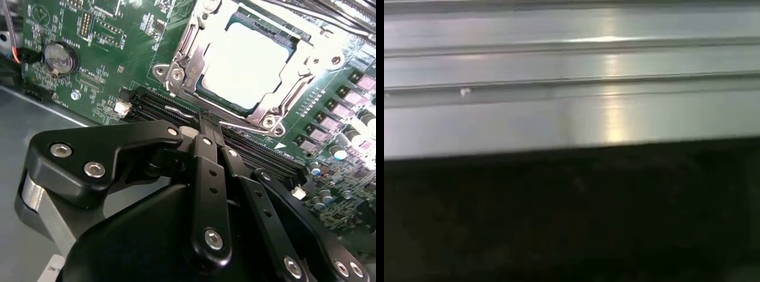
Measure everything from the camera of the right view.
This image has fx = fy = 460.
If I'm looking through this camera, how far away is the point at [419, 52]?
Approx. 20.5 centimeters
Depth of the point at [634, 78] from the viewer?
Approx. 22.9 centimeters
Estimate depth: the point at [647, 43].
Approx. 23.2 centimeters
